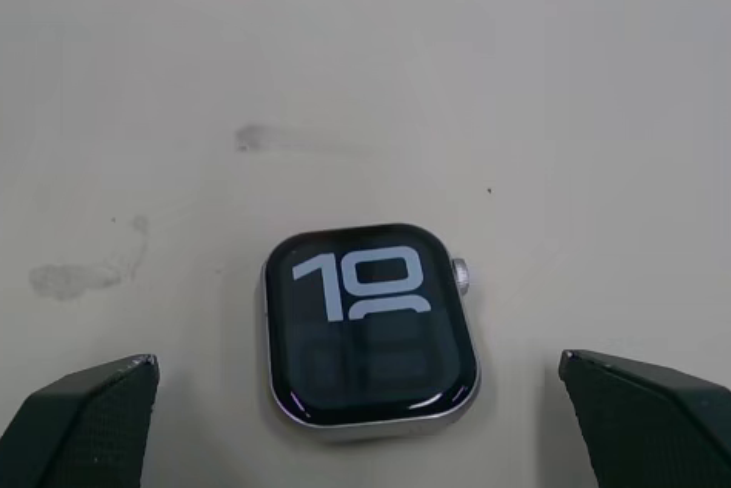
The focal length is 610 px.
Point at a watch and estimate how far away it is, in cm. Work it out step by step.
Location: (371, 347)
Edges: (267, 341), (466, 322)
Apparent size = √((466 − 267)² + (341 − 322)²) = 200 px
True size ≈ 3.5 cm
Depth = focal length × true size / apparent size = 610 × 3.5 / 200 = 10.7 cm
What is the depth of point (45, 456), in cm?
6.5
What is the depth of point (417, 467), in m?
0.103
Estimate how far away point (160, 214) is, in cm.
13.7
